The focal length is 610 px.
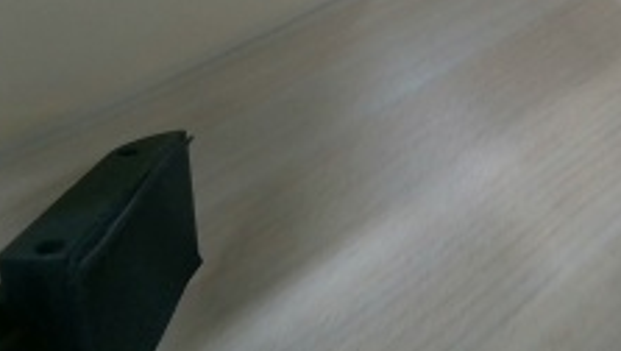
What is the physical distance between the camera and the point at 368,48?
0.143 metres

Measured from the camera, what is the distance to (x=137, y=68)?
0.410 ft

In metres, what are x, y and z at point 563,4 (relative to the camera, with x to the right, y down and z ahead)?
(0.068, -0.046, 0.153)

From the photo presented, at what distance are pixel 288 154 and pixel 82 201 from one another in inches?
2.30

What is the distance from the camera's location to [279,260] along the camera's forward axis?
0.397 feet

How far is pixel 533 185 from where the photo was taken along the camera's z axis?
0.429 ft

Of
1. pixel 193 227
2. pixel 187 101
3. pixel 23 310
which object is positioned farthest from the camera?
pixel 187 101

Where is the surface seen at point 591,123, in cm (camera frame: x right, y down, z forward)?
(6.7, -1.2, 13.8)

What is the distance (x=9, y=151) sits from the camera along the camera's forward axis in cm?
12.5

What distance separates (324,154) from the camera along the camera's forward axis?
13.1 cm

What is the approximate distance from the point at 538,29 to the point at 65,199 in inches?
4.75

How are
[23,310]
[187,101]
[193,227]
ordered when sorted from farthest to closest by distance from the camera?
[187,101] > [193,227] > [23,310]

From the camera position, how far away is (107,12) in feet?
0.359

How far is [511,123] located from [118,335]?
9.8 cm

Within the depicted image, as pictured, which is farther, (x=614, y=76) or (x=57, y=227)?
(x=614, y=76)

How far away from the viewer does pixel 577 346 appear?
117 millimetres

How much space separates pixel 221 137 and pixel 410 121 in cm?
4.2

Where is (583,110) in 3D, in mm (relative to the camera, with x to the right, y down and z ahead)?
(66, -16, 140)

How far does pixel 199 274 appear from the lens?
0.390 feet

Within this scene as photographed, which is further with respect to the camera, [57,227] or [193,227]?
[193,227]

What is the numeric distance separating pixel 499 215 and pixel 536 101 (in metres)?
0.032
